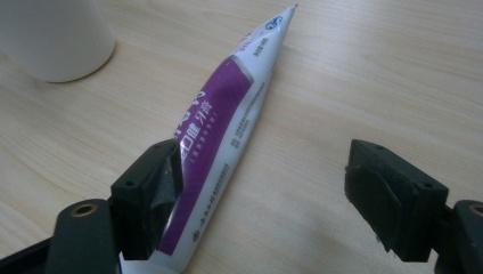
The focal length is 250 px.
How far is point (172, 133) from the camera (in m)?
0.157
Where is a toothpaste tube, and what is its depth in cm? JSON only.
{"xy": [215, 127], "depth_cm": 12.6}
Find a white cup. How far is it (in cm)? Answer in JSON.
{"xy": [57, 40], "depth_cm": 16.0}
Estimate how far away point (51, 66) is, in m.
0.172
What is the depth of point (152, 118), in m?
0.165
